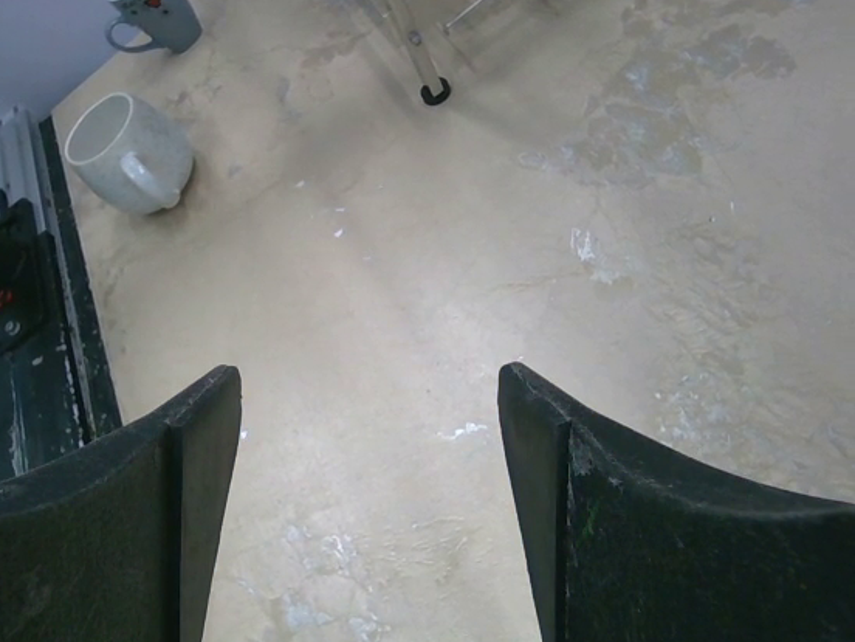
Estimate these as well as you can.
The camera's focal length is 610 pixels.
Q: In which horizontal direction in the image should the gripper be moved to line up with the handle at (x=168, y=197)?
A: left
Q: camera frame: the location of the handle at (x=168, y=197) relative to the mug at (x=126, y=148), as left/right, up/down, forward/back distances? A rough figure will do.
A: right: 3 centimetres, then down: 4 centimetres, then forward: 1 centimetre
